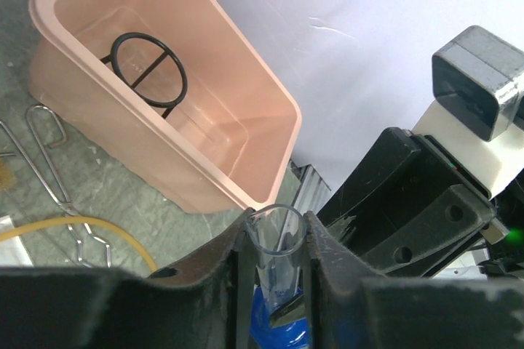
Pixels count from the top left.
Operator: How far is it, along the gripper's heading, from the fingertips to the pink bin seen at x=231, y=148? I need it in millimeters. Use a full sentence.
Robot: Depth-wise, along the approach, the pink bin lies in front of the fingers by 298 millimetres.
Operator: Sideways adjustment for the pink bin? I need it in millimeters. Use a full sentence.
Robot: Measured left/right from the fingertips, the pink bin sits 104 millimetres left.
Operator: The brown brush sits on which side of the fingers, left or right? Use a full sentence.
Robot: Compared with the jaws, the brown brush is off to the left.
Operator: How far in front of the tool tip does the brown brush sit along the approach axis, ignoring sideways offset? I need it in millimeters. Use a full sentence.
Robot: Along the gripper's pointing direction, the brown brush lies ahead of the fingertips by 97 millimetres.
